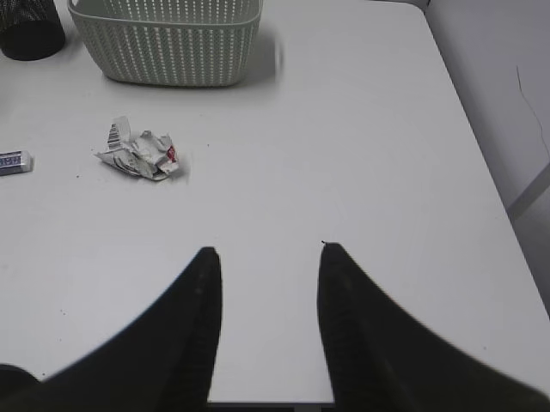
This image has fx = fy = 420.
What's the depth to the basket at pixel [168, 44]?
About 44.8 cm from the camera.
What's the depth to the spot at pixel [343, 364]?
About 9.3 cm from the camera.
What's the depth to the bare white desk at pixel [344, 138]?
About 47.1 cm from the camera.
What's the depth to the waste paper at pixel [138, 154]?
About 40.8 cm from the camera.
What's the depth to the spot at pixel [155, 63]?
About 46.9 cm from the camera.
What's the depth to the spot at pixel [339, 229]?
About 39.6 cm from the camera.
